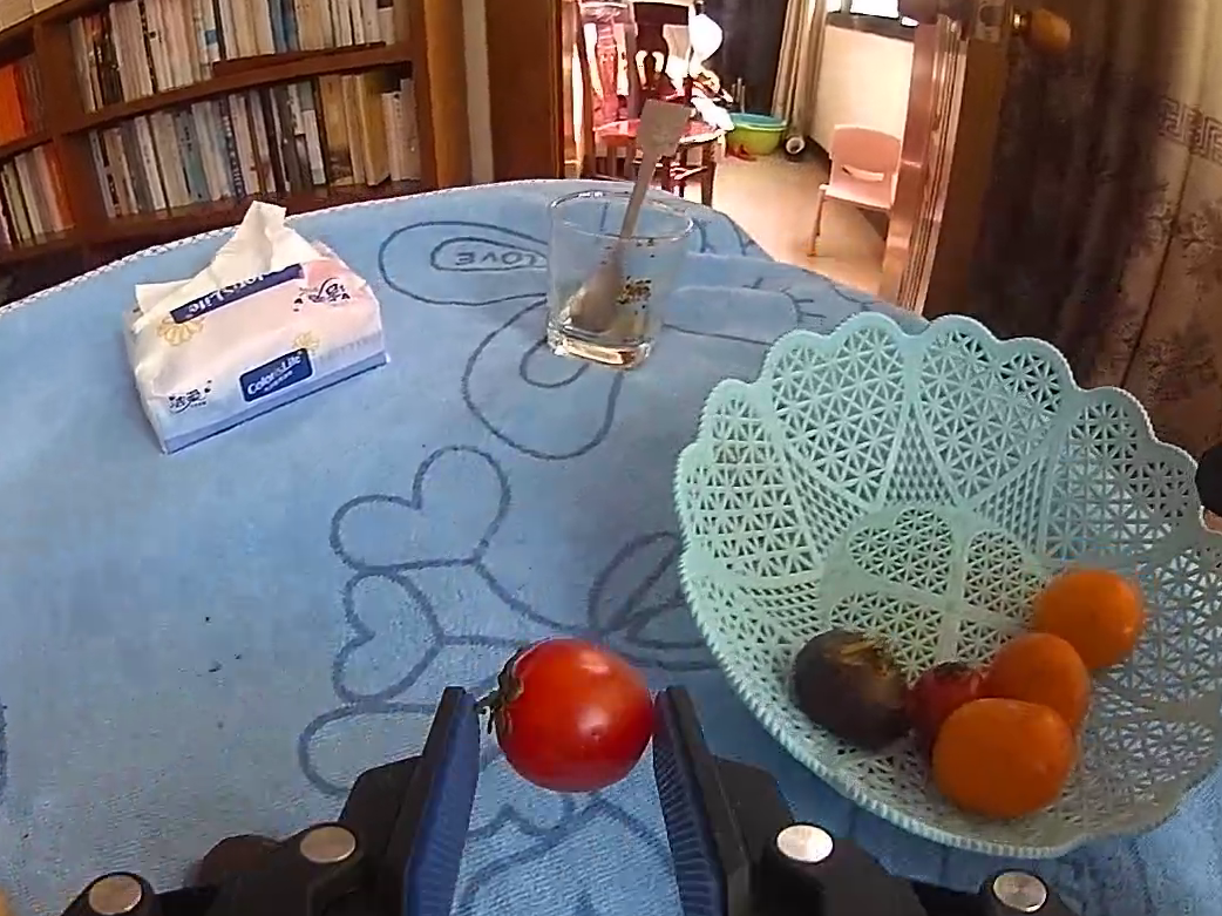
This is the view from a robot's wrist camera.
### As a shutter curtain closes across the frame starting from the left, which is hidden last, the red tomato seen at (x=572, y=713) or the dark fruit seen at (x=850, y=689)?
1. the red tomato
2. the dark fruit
2

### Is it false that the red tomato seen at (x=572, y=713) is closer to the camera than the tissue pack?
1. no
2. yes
1

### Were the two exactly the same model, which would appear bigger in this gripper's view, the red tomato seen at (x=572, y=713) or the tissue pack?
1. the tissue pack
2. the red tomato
2

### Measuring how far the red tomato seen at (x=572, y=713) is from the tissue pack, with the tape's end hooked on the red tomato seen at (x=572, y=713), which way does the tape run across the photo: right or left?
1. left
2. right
1

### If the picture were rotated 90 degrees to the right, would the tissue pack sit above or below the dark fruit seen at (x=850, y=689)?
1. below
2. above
2

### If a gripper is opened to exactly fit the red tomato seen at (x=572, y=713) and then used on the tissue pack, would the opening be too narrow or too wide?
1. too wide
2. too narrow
2

